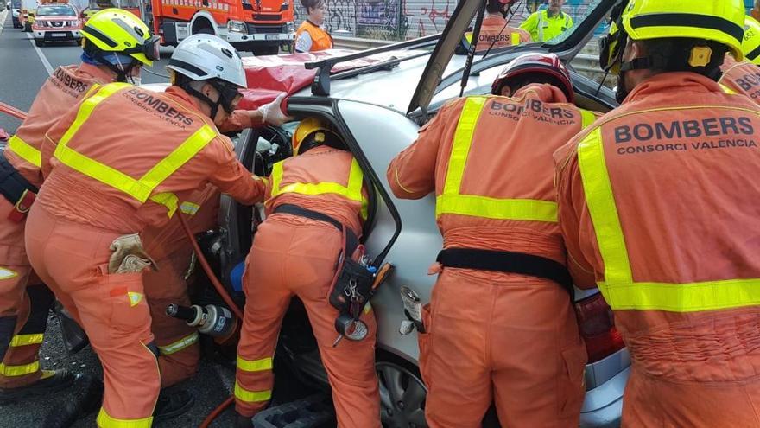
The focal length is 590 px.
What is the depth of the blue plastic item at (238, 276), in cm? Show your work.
Endpoints: (241, 261), (238, 292)
True size ≈ 16.2 cm
Size in pixels = √((241 − 238)² + (292 − 261)²) = 31 px
Distance = focal length × true size ÷ size in pixels = 590 × 16.2 ÷ 31 = 308.3 cm
